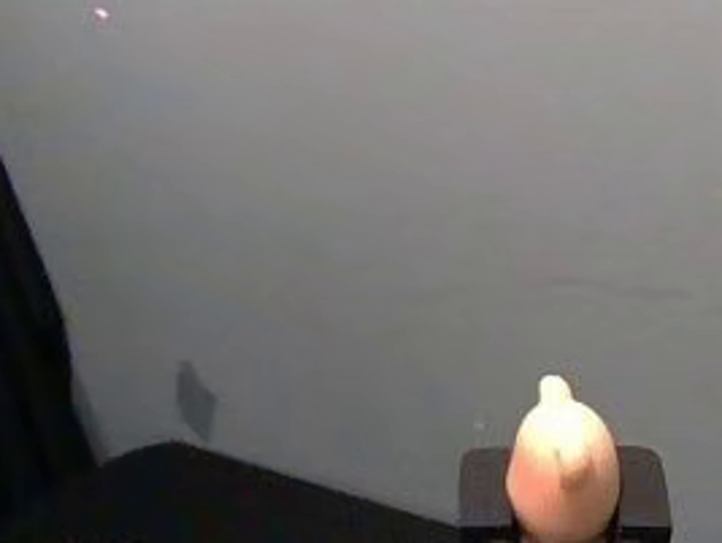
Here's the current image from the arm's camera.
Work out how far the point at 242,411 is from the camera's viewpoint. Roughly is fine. The camera is 88 cm from the point at 242,411.
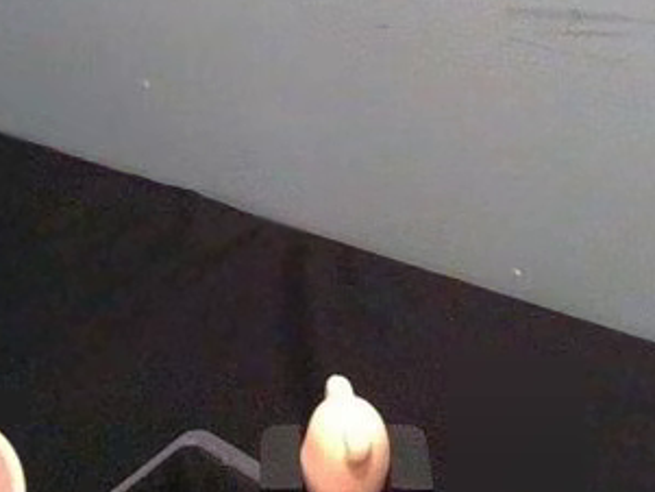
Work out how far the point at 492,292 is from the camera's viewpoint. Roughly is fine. The camera is 48 cm from the point at 492,292.
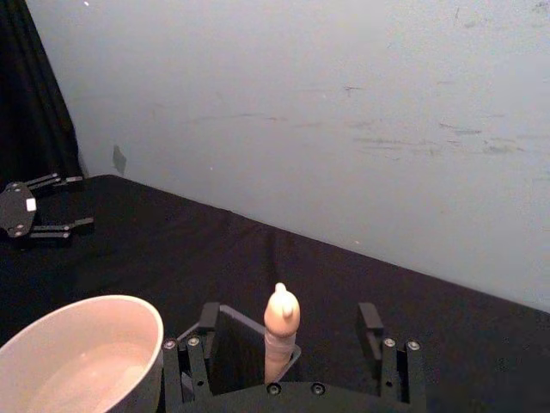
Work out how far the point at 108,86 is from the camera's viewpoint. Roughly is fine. The camera is 72 cm from the point at 108,86.
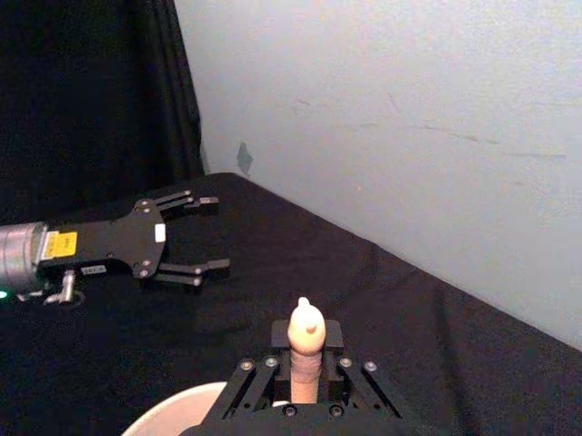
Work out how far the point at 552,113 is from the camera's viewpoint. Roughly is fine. The camera is 29 cm from the point at 552,113.
